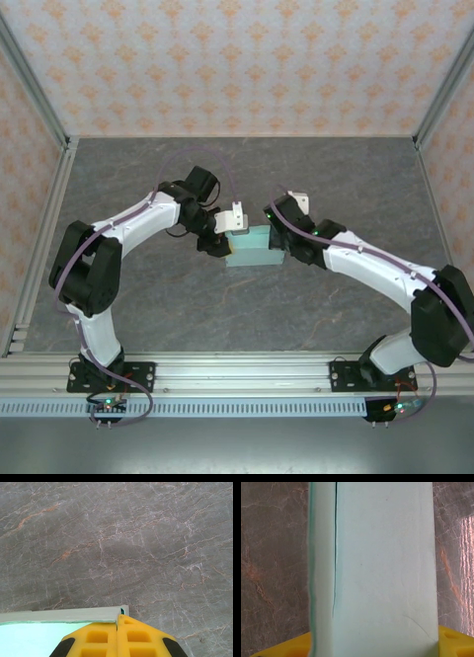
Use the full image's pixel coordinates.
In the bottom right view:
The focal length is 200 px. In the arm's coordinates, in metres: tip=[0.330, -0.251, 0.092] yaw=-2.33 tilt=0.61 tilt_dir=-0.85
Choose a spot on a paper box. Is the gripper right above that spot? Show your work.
Paper box: at (379, 541)
Going straight down, the gripper lands at: (384, 636)
Offset right in the image ≈ -0.003 m
Offset up in the image ≈ 0.039 m
Image right, in the arm's axes = (cos(yaw), sin(yaw)) = (cos(-2.33), sin(-2.33)) = (-0.688, -0.725)
Image up, in the arm's axes = (-sin(yaw), cos(yaw)) = (0.725, -0.688)
Move = offset right · image right + offset up · image up = -0.003 · (-0.688, -0.725) + 0.039 · (0.725, -0.688) = (0.030, -0.025) m
Goal = tip + move = (0.330, -0.251) + (0.030, -0.025) = (0.360, -0.276) m
Length of the move = √(0.030² + (-0.025)²) = 0.039 m
Lined up (within 0.02 m)? 0.039 ≥ 0.02, so no
